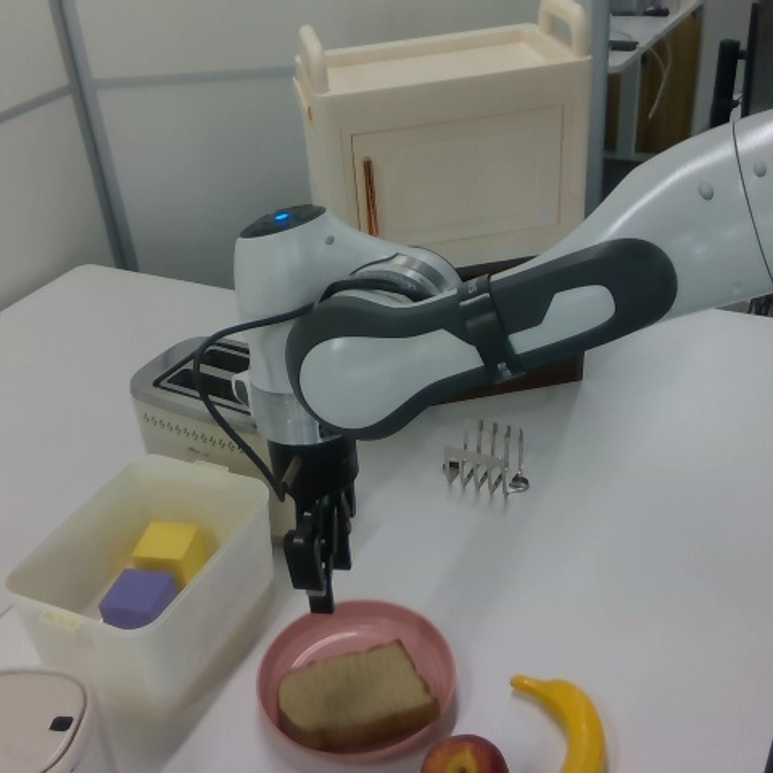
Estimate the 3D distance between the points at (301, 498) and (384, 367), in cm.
22.3
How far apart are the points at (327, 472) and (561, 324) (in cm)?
27.6
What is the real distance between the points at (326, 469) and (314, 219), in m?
0.207
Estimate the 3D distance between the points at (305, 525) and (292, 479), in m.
0.041
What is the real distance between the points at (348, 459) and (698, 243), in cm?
34.4
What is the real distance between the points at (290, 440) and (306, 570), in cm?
11.5
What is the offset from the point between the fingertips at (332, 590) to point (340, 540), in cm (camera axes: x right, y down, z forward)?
0.7, -4.5, 0.7
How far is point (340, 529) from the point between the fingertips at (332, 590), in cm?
5.6
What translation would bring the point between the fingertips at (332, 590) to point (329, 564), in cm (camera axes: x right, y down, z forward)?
-0.1, -3.4, -5.5
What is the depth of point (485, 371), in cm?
61.9
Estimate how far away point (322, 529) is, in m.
0.830
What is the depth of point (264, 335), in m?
0.741
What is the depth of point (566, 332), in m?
0.598
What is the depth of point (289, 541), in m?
0.802
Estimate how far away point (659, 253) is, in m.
0.580
